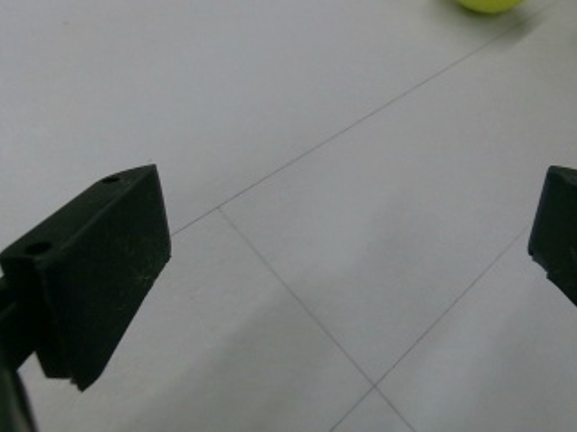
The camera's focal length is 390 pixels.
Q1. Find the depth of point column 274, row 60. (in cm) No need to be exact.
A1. 22 centimetres

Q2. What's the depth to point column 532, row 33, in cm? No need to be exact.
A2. 24 centimetres

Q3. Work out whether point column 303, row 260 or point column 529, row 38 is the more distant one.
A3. point column 529, row 38

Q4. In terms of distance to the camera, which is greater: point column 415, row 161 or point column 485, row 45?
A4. point column 485, row 45

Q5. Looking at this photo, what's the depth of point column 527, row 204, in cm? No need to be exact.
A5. 17 centimetres

